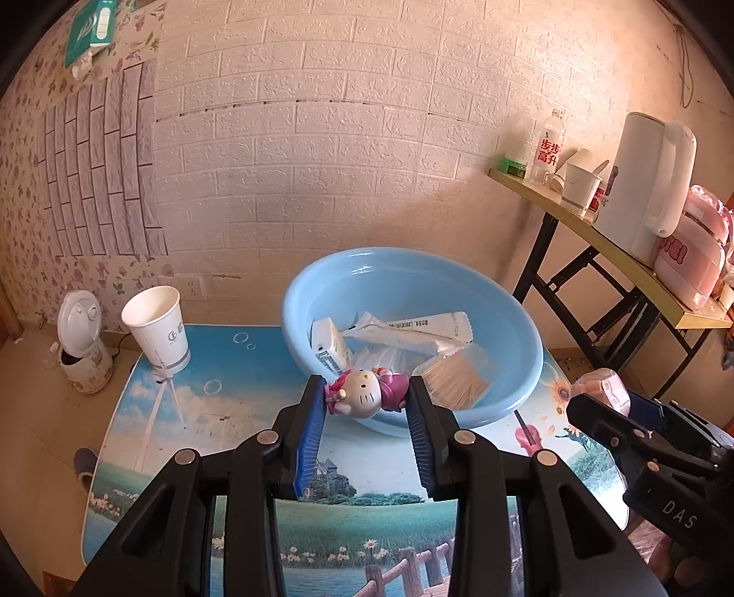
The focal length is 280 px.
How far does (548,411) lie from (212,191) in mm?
825

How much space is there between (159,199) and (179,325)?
1.927ft

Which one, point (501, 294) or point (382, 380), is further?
point (501, 294)

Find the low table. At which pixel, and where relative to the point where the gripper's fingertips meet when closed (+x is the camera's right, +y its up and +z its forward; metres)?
[219,391], offset (-0.158, -0.051, 0.137)

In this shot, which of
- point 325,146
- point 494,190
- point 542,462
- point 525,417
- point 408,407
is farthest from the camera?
point 494,190

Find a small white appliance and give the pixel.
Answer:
(82, 345)

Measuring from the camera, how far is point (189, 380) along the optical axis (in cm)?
27.0

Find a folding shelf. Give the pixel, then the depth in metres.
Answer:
(597, 230), 0.311 metres

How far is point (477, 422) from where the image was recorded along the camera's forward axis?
168mm

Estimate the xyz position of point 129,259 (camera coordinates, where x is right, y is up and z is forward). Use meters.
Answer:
(-0.777, 0.171, 0.672)

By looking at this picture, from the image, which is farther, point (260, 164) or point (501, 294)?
point (260, 164)

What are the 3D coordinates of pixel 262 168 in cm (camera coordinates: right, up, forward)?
(-25.0, 34.5, 58.6)

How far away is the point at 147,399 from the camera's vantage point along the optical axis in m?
0.235

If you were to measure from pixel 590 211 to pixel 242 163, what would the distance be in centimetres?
78.5

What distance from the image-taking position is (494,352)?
0.294 meters

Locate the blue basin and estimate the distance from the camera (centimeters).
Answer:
(528, 340), 25.1 centimeters

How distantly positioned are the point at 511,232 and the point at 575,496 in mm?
844

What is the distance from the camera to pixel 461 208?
0.694 meters

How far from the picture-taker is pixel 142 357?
0.279m

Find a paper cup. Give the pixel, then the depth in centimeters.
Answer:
[158, 326], 22.7 centimeters

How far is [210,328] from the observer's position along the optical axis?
34.2cm

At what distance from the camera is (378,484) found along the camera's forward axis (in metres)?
0.212
